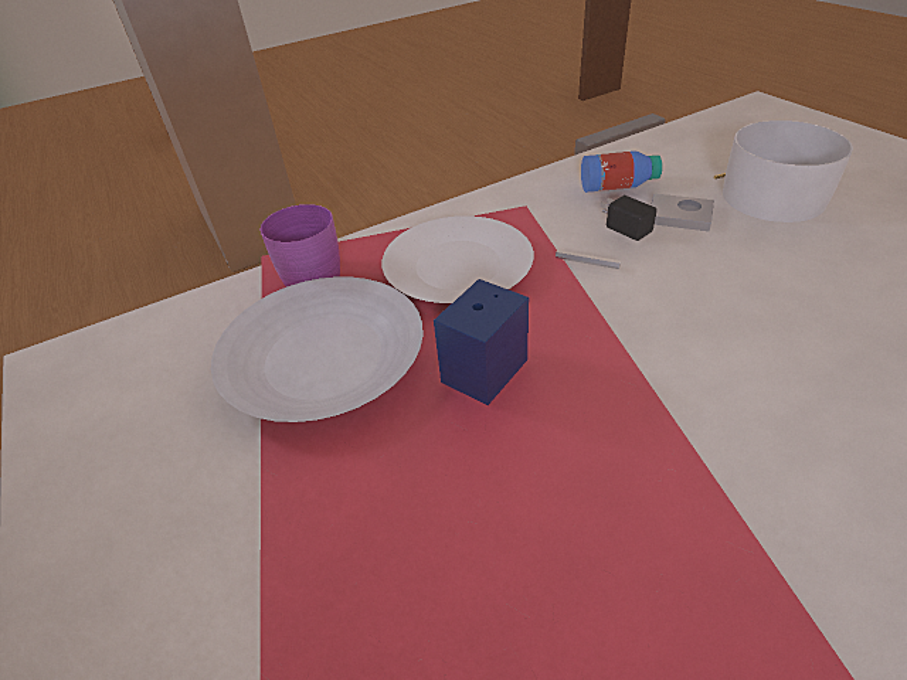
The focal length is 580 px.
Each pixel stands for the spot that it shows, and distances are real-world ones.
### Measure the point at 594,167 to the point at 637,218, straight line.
11 cm

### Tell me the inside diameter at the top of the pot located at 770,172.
12 cm

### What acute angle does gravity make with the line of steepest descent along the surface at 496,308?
90°

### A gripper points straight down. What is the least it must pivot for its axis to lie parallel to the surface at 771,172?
0°

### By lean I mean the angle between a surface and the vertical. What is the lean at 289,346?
90°

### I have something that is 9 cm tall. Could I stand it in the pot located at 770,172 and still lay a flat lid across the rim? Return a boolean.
false

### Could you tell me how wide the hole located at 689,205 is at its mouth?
3 cm

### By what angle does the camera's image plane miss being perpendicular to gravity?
47°

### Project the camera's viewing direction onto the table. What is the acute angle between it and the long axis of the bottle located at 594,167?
89°

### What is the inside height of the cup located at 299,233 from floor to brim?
7 cm

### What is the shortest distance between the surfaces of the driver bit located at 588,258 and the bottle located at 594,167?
14 cm

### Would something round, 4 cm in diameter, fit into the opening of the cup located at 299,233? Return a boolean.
true

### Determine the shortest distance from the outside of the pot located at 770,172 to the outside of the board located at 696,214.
2 cm

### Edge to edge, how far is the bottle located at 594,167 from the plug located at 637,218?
5 cm

